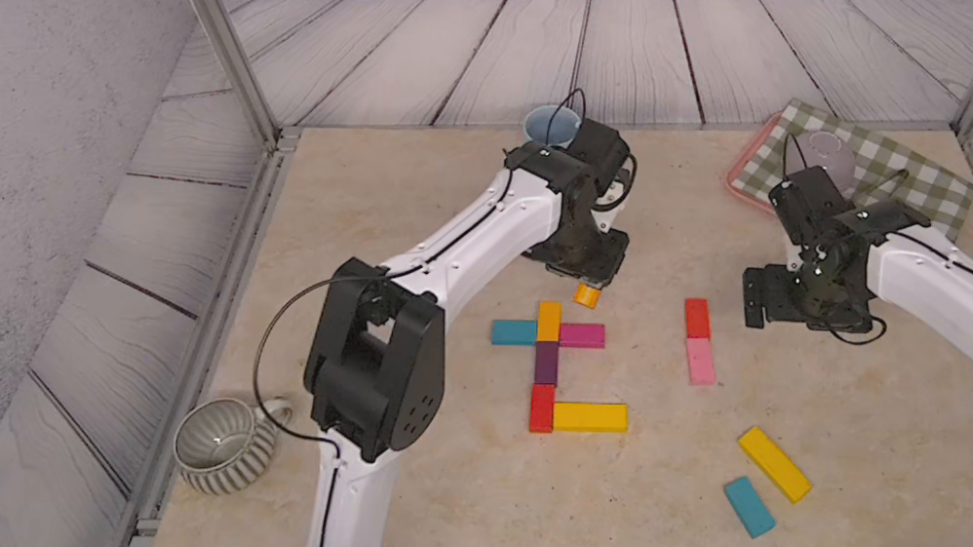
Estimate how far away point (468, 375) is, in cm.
94.9
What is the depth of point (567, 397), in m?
0.935
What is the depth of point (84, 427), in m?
0.811
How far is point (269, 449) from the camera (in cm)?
85.5
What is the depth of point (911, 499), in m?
0.848
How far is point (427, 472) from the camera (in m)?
0.875
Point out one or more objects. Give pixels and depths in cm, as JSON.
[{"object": "teal block", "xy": [505, 331], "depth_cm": 98.1}, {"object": "red block", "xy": [541, 397], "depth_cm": 93.3}, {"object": "orange-yellow square block", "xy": [549, 309], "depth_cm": 100.5}, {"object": "purple block", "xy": [546, 352], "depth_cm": 96.2}, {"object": "magenta block", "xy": [574, 335], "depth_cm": 98.4}]
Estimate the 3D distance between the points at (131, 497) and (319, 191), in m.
0.474
